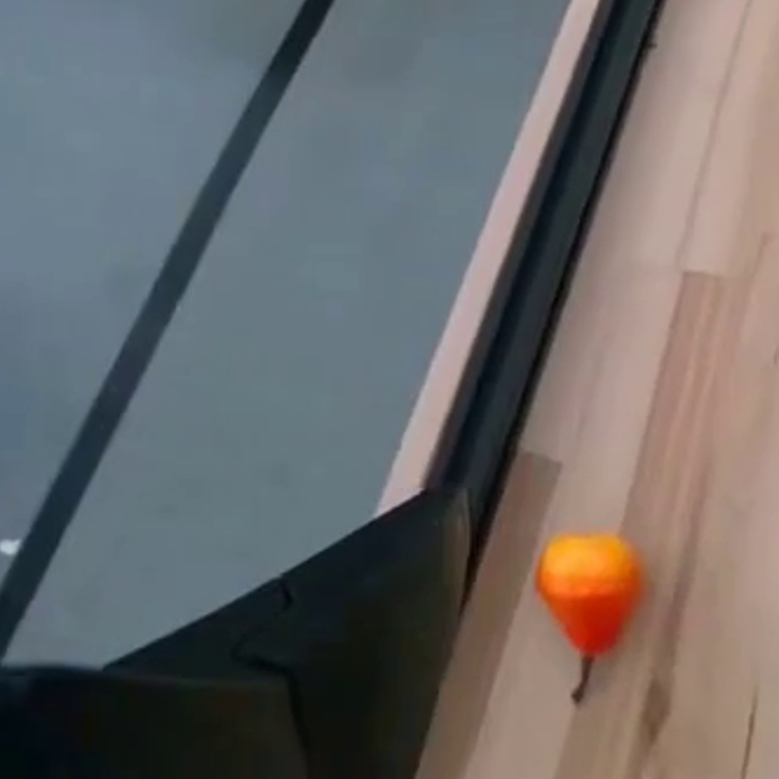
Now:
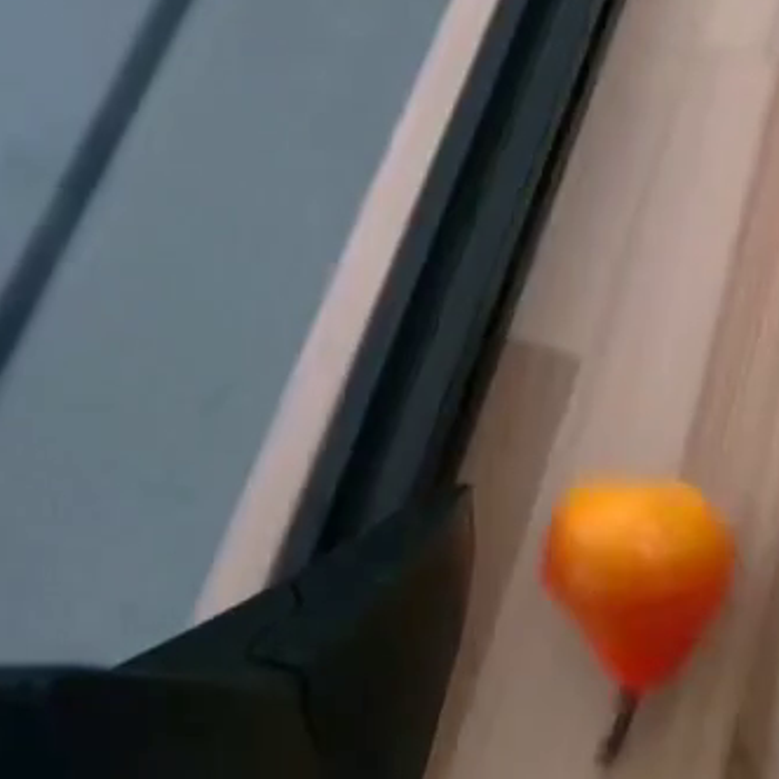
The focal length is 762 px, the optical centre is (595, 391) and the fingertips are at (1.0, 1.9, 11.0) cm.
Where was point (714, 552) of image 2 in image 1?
[637, 577]
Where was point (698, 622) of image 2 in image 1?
[626, 617]
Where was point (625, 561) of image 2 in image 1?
[585, 580]
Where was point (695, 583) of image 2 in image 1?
[625, 594]
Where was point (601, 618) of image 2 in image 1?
[571, 614]
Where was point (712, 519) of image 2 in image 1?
[632, 558]
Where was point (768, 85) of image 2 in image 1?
[676, 287]
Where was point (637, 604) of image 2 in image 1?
[591, 606]
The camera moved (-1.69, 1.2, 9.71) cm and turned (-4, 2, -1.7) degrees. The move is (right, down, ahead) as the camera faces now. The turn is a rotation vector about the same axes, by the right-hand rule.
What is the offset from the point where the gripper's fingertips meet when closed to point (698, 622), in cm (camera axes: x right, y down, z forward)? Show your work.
Same point in image 1: (626, 617)
Lens distortion: small
With the camera's turn undone = (626, 617) rotated by (4, -2, 1.7) degrees = (593, 560)
Shift in x = 593 - 698 = -105 px
Pixels from centre = 593 - 595 = -2 px
Depth = (focal length * move right - pixels from centre * move ahead) / shift = (762 * (-1.69) - (-2) * 9.71) / (-105) = (-1287.78 - (-19.42)) / (-105) = -1268.36 / (-105) = 12.1 cm
Right of the camera = (x - centre x) * depth / focal length = (698 - 595) * 12.1 / 762 = 1.6 cm
Down from the camera = (y - centre y) * depth / focal length = (622 - 391) * 12.1 / 762 = 3.7 cm
Offset = (right, down, depth) - fingertips = (1.6, 3.7, 12.1) - (1.0, 1.9, 11.0) = (0.6, 1.8, 1.1) cm
Is that point where the fingertips would close? no
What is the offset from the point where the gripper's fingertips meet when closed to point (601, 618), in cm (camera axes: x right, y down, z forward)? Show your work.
Same point in image 1: (571, 614)
Lens distortion: small
With the camera's turn undone = (571, 614) rotated by (4, -2, 1.7) degrees = (539, 556)
Shift in x = 539 - 601 = -62 px
Pixels from centre = 539 - 595 = -56 px
Depth = (focal length * move right - pixels from centre * move ahead) / shift = (762 * (-1.69) - (-56) * 9.71) / (-62) = (-1287.78 - (-543.76)) / (-62) = -744.02 / (-62) = 12.0 cm
Right of the camera = (x - centre x) * depth / focal length = (601 - 595) * 12.0 / 762 = 0.1 cm
Down from the camera = (y - centre y) * depth / focal length = (618 - 391) * 12.0 / 762 = 3.6 cm
Offset = (right, down, depth) - fingertips = (0.1, 3.6, 12.0) - (1.0, 1.9, 11.0) = (-0.9, 1.7, 1.0) cm
Is that point where the fingertips would close? no
